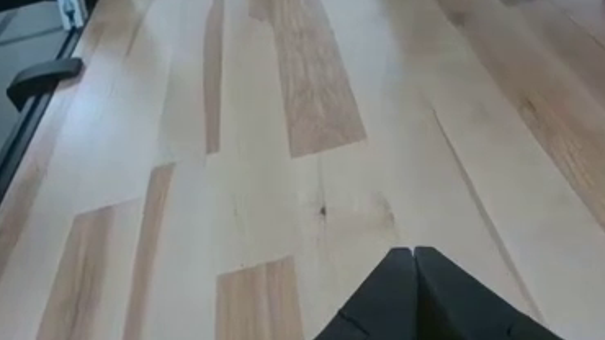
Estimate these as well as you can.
Depth of the surface at (167, 208) from the viewer? Answer in a sentence. The depth of the surface at (167, 208) is 12.1 inches.
I want to know how far the surface at (61, 229) is from the camera. Answer in a sentence. Along the camera's viewing axis, the surface at (61, 229) is 12.5 inches out.
what's the real distance the surface at (100, 219) to the surface at (424, 281)
Answer in a sentence. The surface at (100, 219) and the surface at (424, 281) sit about 10.5 inches from each other.
The surface at (100, 219) and the surface at (424, 281): which is further from the camera? Answer in a sentence. Between the surface at (424, 281) and the surface at (100, 219), the one that lies farther from the camera is the surface at (100, 219).
Please tell me the depth of the surface at (87, 23) as seen from the camera. Answer in a sentence. In camera coordinates, the surface at (87, 23) has a depth of 21.9 inches.
